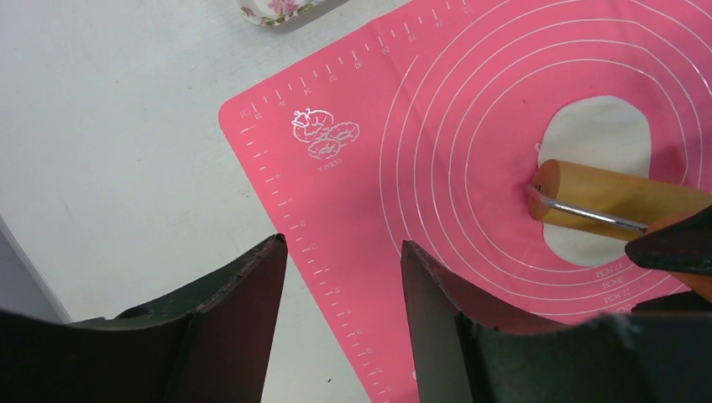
Q: If one sentence says the dough at 597,134 is not left of centre and another says the dough at 597,134 is not right of centre, which sentence is wrong, the first or the second?
A) the second B) the first
A: A) the second
Q: Would packing the roller at 636,199 away shrink the tally of items left of the gripper in the camera's view?
A) yes B) no
A: B) no
Q: If the photo were read like a map with north at the top, which of the dough at 597,134 or the roller at 636,199 would be further north?
A) the roller B) the dough
A: B) the dough
Q: If the camera were rotated 180 degrees about its viewing axis, would the dough at 597,134 appear to the left of the gripper?
A) no B) yes
A: B) yes
Q: If a horizontal line sweeps down the photo from its top edge, which would it touch first, the dough at 597,134 or the roller at 636,199?
A) the roller B) the dough
A: B) the dough
